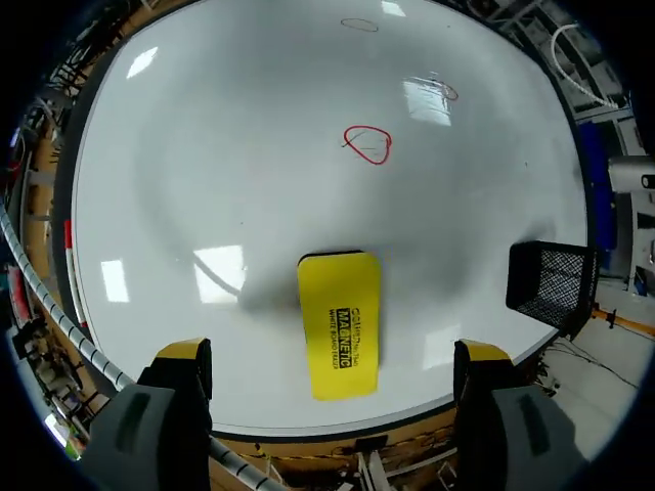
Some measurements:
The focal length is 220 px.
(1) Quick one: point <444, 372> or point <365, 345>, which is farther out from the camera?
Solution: Point <444, 372>
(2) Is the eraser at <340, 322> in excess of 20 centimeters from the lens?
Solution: No
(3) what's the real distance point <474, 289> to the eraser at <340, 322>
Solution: 13.3 centimeters
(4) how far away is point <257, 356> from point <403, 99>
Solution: 24.7 centimeters
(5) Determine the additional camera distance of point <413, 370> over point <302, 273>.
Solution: 4.2 centimeters
